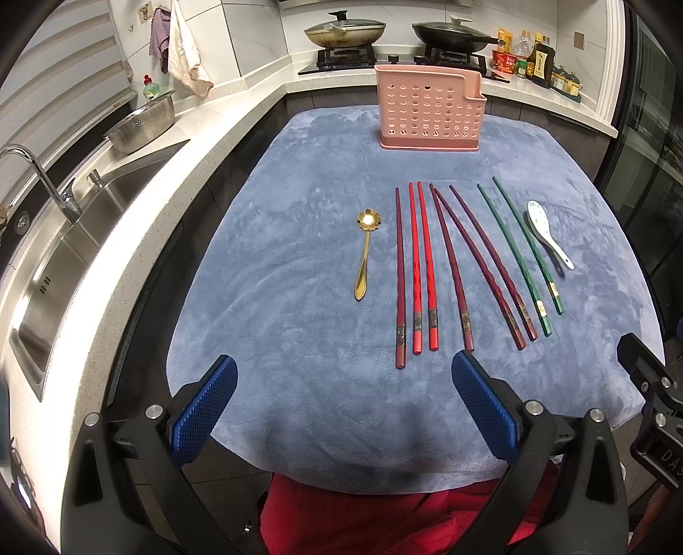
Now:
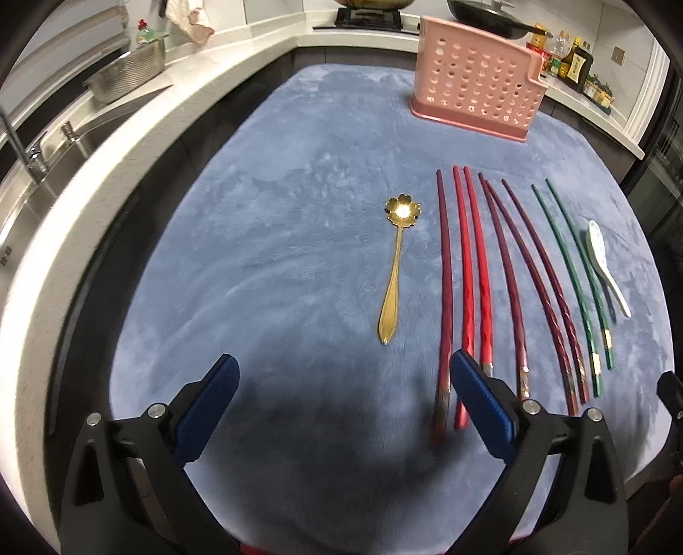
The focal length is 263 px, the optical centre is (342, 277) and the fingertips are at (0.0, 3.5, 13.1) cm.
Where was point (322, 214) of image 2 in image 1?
[316, 230]
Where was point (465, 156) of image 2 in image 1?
[420, 173]
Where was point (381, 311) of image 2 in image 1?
[356, 283]
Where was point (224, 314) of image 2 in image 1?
[255, 297]
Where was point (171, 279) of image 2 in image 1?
[216, 281]
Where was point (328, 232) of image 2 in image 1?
[320, 240]
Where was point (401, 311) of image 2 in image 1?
[369, 282]
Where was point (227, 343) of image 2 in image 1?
[258, 315]
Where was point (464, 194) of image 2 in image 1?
[416, 202]
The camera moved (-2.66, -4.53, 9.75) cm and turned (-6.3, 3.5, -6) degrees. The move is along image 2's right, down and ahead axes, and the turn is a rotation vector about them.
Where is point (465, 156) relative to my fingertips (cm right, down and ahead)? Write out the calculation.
Same point in image 1: (420, 173)
Lens distortion: too large to triangulate
Depth by eye: about 25.6 cm
Right of the camera: about 14.2 cm
Down from the camera: about -14.0 cm
Offset = (right, down, depth) - fingertips = (14.2, -14.0, 25.6) - (0.0, 3.5, 13.1) = (14.2, -17.5, 12.5) cm
Between the fingers? no
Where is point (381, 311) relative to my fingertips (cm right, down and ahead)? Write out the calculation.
Same point in image 1: (356, 283)
Lens distortion: small
Without the rotation = (356, 283) rotated by (6.3, -3.5, 6) degrees = (341, 255)
Parallax in y = 255 - 311 = -56 px
Pixels from centre = 255 - 277 = -22 px
Depth = (focal length * move down - pixels from centre * move ahead) / parallax = (263 * (-4.53) - (-22) * 9.75) / (-56) = (-1191.39 - (-214.5)) / (-56) = -976.89 / (-56) = 17.4 cm
Right of the camera = (x - centre x) * depth / focal length = (381 - 342) * 17.4 / 263 = 2.6 cm
Down from the camera = (y - centre y) * depth / focal length = (311 - 277) * 17.4 / 263 = 2.2 cm
Offset = (right, down, depth) - fingertips = (2.6, 2.2, 17.4) - (0.0, 3.5, 13.1) = (2.6, -1.3, 4.3) cm
Between the fingers? no
